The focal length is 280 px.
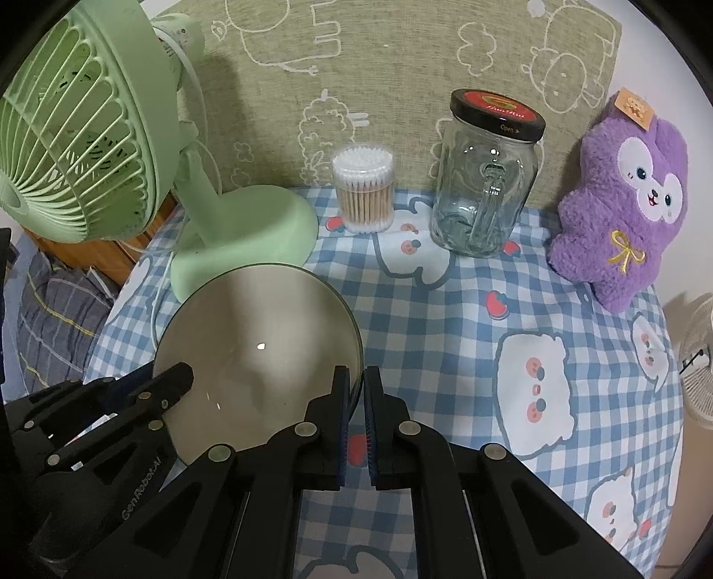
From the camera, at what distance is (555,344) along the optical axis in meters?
0.186

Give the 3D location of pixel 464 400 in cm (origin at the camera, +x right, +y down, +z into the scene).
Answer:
(7.8, 6.7, 17.5)

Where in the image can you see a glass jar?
(485, 178)

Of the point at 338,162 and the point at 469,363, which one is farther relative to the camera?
the point at 338,162

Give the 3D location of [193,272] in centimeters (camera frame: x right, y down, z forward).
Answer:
(-15.7, -3.3, 23.4)

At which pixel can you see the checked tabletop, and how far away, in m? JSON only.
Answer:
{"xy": [445, 320], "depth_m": 0.207}

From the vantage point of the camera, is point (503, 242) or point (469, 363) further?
point (503, 242)

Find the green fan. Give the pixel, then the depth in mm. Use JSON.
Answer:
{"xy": [249, 240], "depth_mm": 242}

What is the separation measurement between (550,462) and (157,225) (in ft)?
1.832

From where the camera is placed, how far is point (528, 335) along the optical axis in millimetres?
194

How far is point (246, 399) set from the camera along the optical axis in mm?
165

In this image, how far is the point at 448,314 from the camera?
21.0cm

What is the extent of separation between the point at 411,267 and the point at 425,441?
18.6cm

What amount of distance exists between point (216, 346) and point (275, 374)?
45 millimetres

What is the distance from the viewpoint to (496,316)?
0.206 meters

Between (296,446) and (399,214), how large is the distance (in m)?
0.253

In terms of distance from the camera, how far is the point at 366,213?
0.244 m

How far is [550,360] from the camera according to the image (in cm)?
18.1

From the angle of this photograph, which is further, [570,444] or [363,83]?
[363,83]

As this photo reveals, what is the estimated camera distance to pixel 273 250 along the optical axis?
0.775 feet

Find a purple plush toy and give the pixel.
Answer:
[624, 200]
